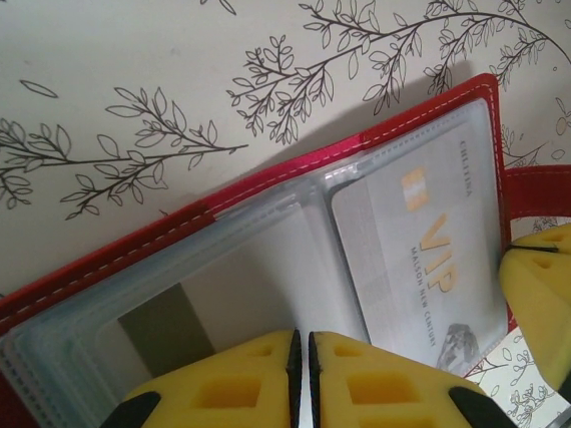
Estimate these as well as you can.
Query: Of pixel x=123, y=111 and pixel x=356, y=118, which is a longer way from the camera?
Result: pixel x=356, y=118
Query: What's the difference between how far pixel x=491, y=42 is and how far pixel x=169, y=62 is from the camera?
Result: about 2.0 inches
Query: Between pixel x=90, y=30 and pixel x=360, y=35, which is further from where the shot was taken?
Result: pixel x=360, y=35
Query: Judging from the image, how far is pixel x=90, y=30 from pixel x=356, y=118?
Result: about 2.6 inches
